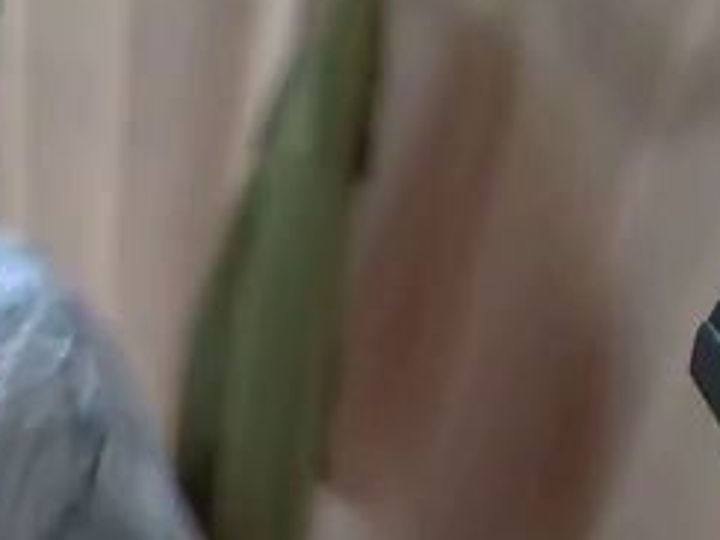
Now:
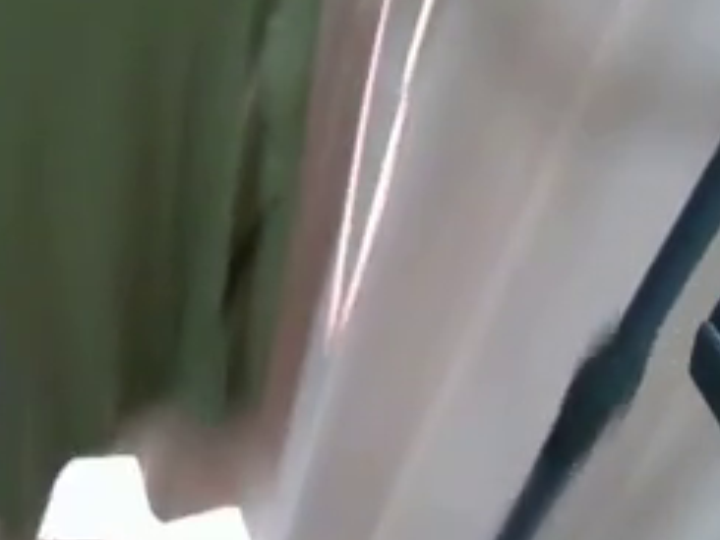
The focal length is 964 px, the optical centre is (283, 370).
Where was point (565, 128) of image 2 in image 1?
out of view
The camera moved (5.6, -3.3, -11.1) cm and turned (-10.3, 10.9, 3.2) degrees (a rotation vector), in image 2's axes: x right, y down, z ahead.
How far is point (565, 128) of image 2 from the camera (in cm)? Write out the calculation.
In image 1: out of view, so can't triangulate
Estimated depth ≈ 70.4 cm
